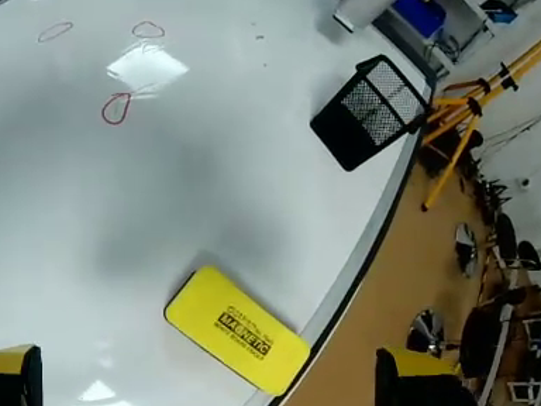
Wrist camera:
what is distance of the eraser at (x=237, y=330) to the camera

About 19.2cm

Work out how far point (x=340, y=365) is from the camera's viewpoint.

About 109.0cm

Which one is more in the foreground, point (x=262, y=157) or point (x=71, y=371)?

Point (x=71, y=371)

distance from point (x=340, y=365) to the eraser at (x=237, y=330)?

About 112.0cm

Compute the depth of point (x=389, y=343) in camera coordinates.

About 123.3cm

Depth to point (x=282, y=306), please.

About 24.1cm

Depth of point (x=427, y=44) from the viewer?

About 138.8cm

